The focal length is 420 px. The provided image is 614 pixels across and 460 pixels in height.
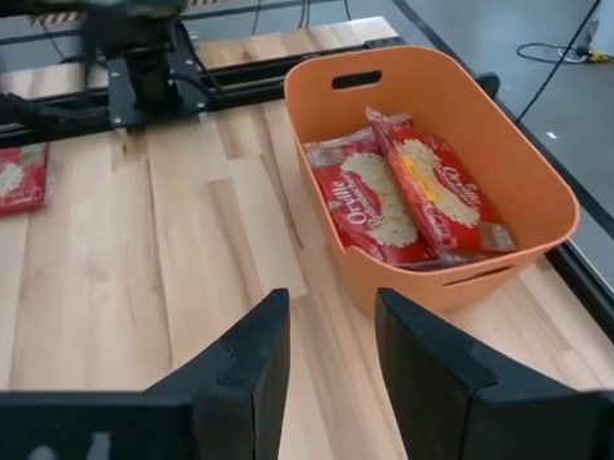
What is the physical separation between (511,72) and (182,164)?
222.7cm

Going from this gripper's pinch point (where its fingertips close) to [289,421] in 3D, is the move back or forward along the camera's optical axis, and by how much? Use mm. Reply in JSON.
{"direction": "forward", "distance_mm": 224}

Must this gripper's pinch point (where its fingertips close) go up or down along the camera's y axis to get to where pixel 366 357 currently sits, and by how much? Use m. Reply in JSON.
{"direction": "down", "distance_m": 0.094}

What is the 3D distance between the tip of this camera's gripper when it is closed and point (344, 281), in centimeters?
30.6

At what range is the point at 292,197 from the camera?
1.570 ft

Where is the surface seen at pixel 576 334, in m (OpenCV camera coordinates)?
(0.250, 0.097, 0.387)

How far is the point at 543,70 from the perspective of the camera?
2.211 meters

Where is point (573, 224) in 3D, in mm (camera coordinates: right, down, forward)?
(199, -4, 311)

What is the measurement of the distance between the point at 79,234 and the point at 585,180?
6.231 feet

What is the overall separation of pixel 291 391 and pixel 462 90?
34.0 centimetres

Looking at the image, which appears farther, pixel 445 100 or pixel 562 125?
pixel 562 125

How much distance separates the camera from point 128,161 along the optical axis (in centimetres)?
50.9

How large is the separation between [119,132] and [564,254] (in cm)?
54.5

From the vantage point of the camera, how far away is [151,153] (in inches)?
20.39

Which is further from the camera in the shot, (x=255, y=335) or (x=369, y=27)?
(x=369, y=27)

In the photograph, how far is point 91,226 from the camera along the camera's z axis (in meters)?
0.446

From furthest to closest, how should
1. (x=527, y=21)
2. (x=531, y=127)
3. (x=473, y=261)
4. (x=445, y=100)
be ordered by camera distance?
(x=527, y=21) > (x=531, y=127) > (x=445, y=100) > (x=473, y=261)

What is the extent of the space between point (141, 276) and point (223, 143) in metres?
0.208

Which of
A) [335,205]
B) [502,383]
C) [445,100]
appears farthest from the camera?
[445,100]

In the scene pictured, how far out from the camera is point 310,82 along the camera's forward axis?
0.444m

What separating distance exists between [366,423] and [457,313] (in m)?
0.136

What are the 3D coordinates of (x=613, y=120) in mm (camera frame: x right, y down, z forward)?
(1434, -512, 1956)

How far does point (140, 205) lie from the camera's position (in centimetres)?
46.6

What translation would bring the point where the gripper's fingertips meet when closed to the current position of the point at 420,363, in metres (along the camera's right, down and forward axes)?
(0.013, 0.006, -0.032)

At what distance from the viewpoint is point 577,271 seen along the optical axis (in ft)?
1.337

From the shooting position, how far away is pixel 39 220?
45.0 cm
